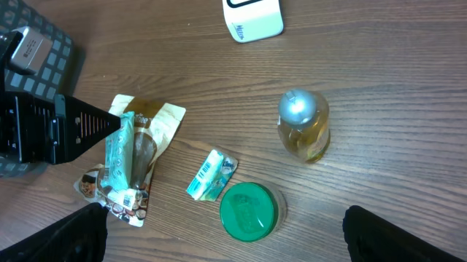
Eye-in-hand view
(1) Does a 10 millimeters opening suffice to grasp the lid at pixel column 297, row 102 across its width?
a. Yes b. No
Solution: b. No
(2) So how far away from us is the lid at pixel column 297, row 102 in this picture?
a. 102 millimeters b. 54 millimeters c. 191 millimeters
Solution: c. 191 millimeters
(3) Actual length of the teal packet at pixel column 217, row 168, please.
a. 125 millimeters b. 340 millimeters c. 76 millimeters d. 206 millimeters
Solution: c. 76 millimeters
